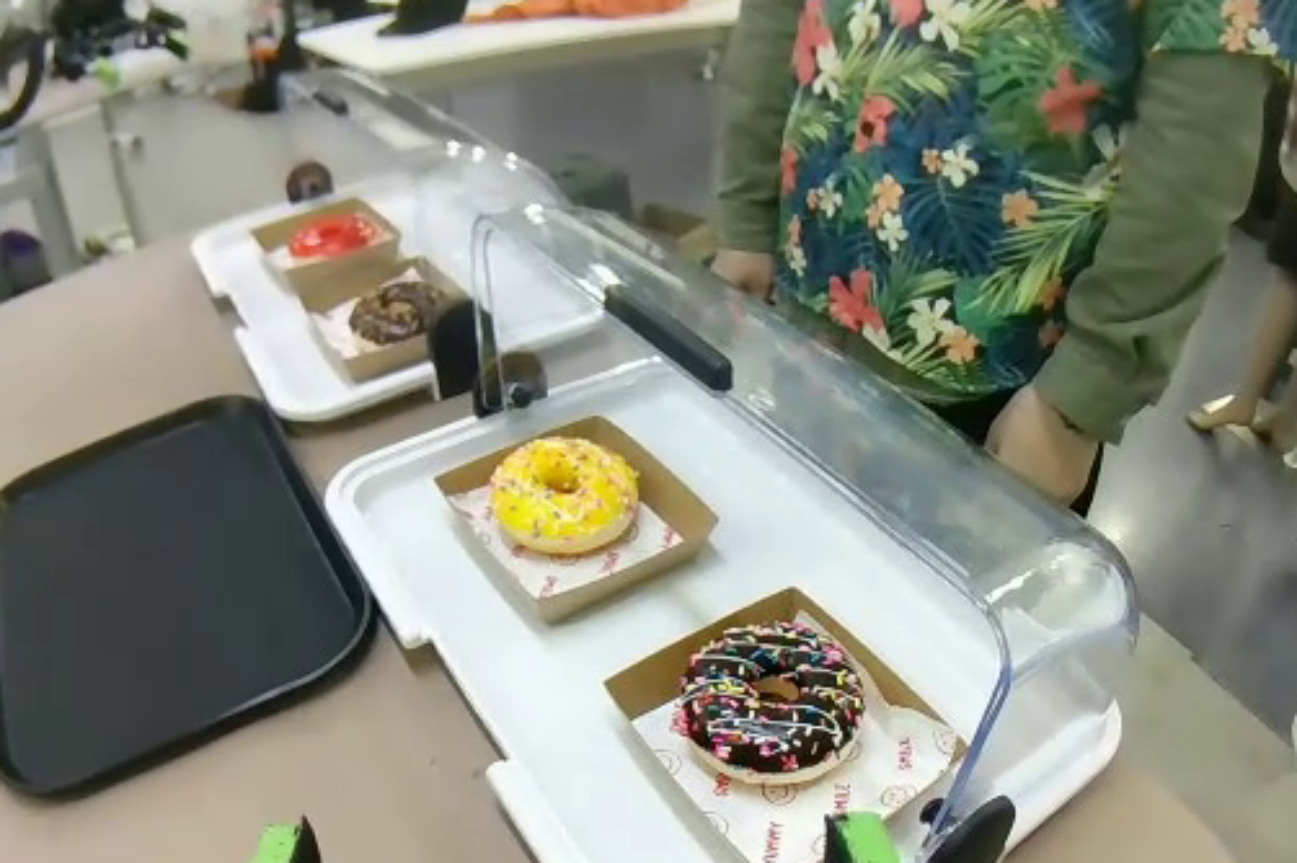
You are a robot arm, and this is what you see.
Q: Depth estimate for the donut at pixel (753, 732), please. I need it in millimeters. Roughly is fine. Say it as you would aloud.
A: four hundred thirty-eight millimetres
Q: Not the pixel distance, the real one: how far is the black tray at pixel (169, 582) from the white paper liner at pixel (902, 750), in millimeters? Roughly is fine. Say it as you would aloud.
A: four hundred seventy-one millimetres
Q: I'm curious how wide the donut at pixel (753, 732) is. I need it in millimeters. Roughly is fine. Say it as you would aloud.
A: ninety millimetres
